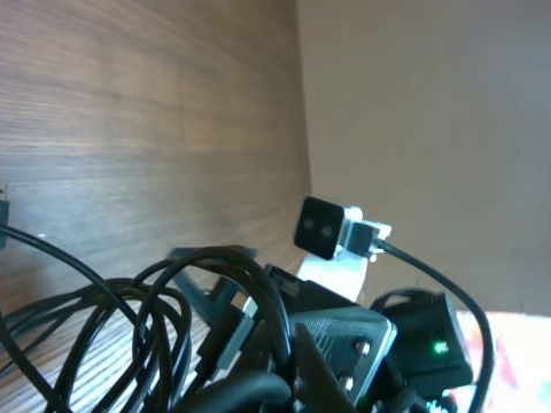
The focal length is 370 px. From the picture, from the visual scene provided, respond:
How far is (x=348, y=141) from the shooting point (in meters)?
0.83

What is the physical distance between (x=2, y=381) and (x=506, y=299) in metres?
0.84

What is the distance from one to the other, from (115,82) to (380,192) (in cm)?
61.9

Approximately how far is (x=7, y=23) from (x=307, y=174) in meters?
0.64

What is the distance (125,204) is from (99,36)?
14.8cm

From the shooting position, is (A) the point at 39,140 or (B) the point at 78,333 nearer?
(A) the point at 39,140

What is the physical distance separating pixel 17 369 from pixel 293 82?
673mm

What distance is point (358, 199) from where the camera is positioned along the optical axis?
2.765 feet

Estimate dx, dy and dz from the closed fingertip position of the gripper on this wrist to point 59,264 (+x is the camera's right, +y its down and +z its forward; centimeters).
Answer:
(-16.5, 1.0, 18.9)

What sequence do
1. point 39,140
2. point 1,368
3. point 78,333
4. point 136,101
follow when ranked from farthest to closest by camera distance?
point 136,101 > point 78,333 > point 39,140 > point 1,368

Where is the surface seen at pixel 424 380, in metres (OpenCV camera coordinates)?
(0.118, 0.138, 0.290)

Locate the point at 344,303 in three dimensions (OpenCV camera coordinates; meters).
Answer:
(0.045, 0.062, 0.237)

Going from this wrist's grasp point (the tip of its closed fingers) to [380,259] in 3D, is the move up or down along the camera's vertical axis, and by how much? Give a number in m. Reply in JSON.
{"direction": "down", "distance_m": 0.089}

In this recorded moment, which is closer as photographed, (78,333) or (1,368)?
(1,368)

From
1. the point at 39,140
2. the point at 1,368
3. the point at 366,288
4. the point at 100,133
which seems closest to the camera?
the point at 1,368

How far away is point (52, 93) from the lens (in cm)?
28.3

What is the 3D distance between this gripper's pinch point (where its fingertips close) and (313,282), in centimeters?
16.4

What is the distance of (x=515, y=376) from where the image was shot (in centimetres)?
214.4

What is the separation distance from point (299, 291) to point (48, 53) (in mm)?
256

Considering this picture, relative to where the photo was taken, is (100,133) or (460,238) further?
(460,238)

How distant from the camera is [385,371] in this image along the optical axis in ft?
0.98

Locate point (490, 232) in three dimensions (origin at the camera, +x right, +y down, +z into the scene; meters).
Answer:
(0.444, 0.053, 0.750)

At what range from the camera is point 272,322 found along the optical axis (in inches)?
3.56

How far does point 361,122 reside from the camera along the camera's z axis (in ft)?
2.67

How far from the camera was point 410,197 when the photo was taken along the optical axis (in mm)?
800

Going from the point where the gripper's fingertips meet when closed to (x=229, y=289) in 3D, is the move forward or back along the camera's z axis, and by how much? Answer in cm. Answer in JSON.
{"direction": "forward", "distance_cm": 18.1}

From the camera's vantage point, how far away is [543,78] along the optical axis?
675mm
